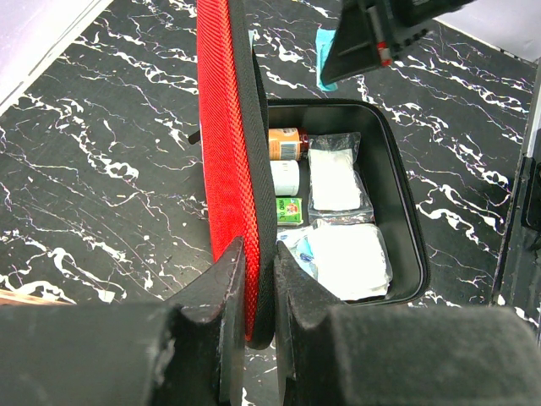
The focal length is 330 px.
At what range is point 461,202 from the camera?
19.36 inches

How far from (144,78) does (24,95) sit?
0.161 meters

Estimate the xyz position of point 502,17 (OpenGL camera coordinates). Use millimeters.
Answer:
(441, 348, -607)

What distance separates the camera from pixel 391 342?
0.032 meters

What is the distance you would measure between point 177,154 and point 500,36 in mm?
652

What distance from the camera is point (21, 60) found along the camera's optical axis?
45.6 cm

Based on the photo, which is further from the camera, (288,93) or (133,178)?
(288,93)

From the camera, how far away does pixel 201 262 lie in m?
0.409

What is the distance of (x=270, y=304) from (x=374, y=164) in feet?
1.182

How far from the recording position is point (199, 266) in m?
0.408

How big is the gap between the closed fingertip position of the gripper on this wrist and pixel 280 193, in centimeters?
27.2

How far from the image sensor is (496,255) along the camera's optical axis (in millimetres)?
470

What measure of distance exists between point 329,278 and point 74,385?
374 millimetres

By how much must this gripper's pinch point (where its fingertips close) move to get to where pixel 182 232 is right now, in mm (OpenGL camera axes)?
(-102, -15, -269)

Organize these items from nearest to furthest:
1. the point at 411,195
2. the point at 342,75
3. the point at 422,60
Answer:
the point at 342,75 < the point at 411,195 < the point at 422,60

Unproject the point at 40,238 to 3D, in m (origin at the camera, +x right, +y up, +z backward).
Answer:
(-0.267, -0.039, -0.392)

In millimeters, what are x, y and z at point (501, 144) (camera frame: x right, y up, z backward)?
(391, 100, -540)

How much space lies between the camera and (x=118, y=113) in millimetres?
460

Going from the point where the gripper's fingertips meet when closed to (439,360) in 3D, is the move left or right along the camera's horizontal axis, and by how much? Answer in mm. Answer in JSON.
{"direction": "right", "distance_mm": 18}

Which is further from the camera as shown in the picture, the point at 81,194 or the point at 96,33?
the point at 96,33

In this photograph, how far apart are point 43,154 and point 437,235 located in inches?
21.48

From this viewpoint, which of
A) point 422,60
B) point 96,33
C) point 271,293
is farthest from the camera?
point 422,60

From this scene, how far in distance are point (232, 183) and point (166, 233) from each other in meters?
0.314

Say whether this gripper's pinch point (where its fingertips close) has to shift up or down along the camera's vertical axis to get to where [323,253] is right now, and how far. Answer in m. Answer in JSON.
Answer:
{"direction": "down", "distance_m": 0.038}

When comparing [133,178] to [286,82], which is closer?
[133,178]

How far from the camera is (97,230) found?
40.4cm

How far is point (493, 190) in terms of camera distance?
0.507 m
